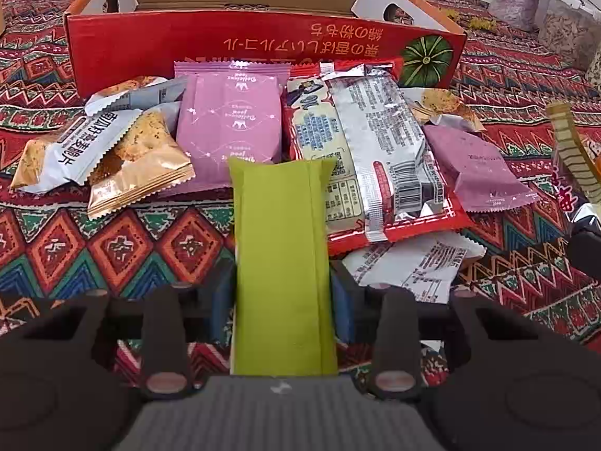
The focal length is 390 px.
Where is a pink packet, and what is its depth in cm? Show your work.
Location: (230, 127)
Opposite edges: (177, 125), (281, 134)
Size in pixels = sqrt((281 - 177)^2 + (134 - 125)^2) = 104 px
True size ≈ 6.0 cm
Depth = focal length * true size / size in pixels = 390 * 6.0 / 104 = 22.5 cm
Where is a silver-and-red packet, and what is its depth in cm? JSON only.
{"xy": [382, 159], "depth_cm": 19.9}
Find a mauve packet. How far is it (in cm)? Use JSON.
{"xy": [471, 164], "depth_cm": 23.3}
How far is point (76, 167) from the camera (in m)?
0.168
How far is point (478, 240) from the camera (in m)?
0.211
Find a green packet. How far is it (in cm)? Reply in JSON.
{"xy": [280, 243], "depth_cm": 14.6}
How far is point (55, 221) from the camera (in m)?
0.184
